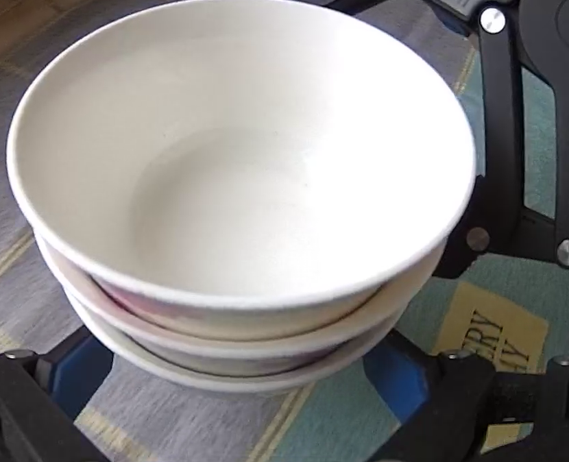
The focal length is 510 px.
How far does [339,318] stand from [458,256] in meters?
0.067

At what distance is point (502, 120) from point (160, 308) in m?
0.100

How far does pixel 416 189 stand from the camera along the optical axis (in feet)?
0.415

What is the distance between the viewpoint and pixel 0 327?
20.1 cm

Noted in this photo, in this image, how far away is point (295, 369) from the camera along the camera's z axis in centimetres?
10.0

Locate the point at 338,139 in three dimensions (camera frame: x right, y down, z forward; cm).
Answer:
(1.6, -2.8, 15.3)

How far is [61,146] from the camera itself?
0.118 meters

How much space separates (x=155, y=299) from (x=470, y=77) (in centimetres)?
33.5

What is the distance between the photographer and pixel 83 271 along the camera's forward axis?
88 millimetres

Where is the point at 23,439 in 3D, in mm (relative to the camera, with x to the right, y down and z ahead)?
(-39, 33, 66)

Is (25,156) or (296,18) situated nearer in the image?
(25,156)

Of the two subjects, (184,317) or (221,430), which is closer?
(184,317)

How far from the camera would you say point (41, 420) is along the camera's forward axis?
2.81 inches

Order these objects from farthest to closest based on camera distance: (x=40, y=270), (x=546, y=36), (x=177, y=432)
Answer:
(x=40, y=270)
(x=177, y=432)
(x=546, y=36)

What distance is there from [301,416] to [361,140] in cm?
10.7

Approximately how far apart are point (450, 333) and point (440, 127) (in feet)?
0.402

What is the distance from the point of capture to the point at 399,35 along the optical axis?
14.91 inches

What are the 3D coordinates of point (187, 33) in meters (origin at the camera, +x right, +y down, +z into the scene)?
(-0.029, -0.060, 0.145)

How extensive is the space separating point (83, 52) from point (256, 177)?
64mm

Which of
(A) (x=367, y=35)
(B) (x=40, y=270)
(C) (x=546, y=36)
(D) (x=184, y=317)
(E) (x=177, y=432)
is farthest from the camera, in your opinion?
(B) (x=40, y=270)

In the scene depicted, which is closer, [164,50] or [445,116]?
[445,116]

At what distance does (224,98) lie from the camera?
0.157 m

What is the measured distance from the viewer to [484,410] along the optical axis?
0.291 feet
